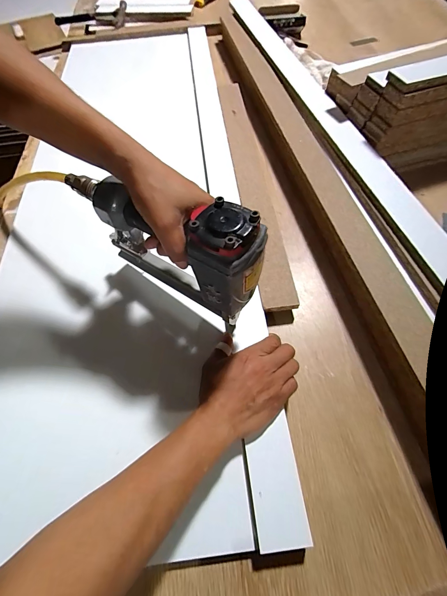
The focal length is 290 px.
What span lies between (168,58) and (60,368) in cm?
104.1

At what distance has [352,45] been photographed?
821 mm

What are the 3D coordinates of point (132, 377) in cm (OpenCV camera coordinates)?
(-11.7, 10.2, 37.2)

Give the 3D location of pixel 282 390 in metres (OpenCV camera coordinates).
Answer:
(0.065, 0.103, 0.323)

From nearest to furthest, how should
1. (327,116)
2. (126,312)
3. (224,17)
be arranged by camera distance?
(126,312)
(327,116)
(224,17)

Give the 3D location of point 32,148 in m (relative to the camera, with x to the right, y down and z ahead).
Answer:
(-0.422, -0.330, 0.642)

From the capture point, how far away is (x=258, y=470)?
1.004ft

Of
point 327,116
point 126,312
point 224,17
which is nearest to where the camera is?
point 126,312

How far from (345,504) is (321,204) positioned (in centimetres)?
38.9

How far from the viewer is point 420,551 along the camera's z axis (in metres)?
0.28

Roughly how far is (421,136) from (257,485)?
0.61 metres

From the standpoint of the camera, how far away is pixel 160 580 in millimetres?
283

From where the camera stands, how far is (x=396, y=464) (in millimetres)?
323

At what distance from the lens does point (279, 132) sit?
1.812ft

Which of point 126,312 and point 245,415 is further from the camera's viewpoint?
point 126,312

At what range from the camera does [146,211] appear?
25.9 cm

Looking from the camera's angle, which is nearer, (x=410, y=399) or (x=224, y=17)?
(x=410, y=399)

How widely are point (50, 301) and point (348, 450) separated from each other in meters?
0.45

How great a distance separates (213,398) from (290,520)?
0.450 ft

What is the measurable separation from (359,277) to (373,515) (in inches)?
10.48

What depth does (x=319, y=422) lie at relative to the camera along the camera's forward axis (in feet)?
1.14

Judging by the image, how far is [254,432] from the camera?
0.32 metres

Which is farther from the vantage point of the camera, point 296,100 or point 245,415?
point 296,100
